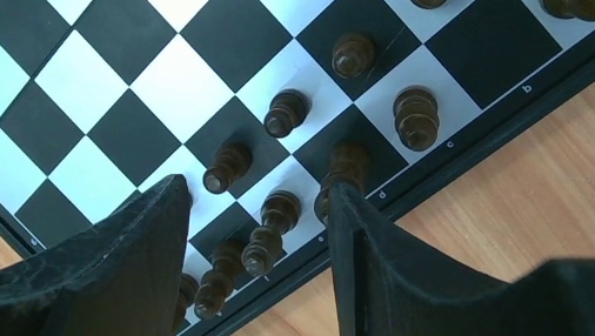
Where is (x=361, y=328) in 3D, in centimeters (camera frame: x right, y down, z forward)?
(1.1, 2.8, 9.1)

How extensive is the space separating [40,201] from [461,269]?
0.24m

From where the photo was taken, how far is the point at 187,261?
0.829 feet

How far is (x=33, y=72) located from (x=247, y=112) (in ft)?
0.35

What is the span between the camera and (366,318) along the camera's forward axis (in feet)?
0.29

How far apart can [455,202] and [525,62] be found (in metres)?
0.07

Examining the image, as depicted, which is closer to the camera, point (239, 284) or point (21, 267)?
point (21, 267)

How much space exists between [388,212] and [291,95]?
0.07 m

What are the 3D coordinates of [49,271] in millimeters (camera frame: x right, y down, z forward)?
(-40, 17, 80)

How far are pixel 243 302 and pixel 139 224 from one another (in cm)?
16.1

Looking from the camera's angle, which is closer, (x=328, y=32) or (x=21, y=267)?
(x=21, y=267)

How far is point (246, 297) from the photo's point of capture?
0.834 feet

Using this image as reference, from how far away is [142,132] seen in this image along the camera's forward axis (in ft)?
0.75

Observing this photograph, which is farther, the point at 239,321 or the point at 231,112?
the point at 239,321

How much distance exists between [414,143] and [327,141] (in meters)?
0.06

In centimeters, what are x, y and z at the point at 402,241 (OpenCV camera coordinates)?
(1.9, 1.3, 9.5)

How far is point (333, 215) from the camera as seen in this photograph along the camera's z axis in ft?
0.43

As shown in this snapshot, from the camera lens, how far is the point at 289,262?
24.2 cm

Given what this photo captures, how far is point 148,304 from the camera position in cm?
10.6

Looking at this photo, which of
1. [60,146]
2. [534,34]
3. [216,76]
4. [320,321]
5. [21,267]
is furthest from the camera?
[320,321]

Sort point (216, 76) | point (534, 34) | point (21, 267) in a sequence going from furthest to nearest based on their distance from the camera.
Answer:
point (216, 76) → point (534, 34) → point (21, 267)

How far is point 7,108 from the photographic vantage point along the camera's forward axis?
24.0cm

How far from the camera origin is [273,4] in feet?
0.65
